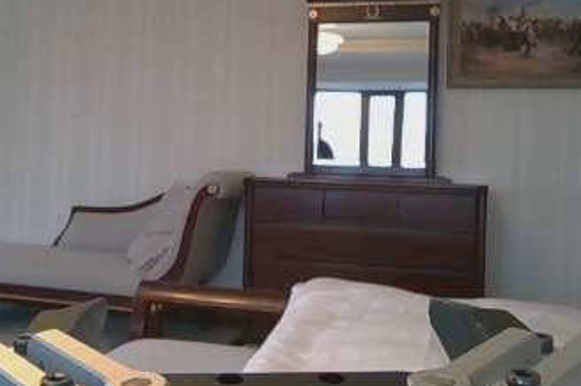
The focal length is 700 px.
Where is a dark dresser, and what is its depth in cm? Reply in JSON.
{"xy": [406, 232], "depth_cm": 325.9}
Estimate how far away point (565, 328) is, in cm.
143.6
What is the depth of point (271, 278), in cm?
342.0
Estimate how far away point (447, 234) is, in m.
3.211
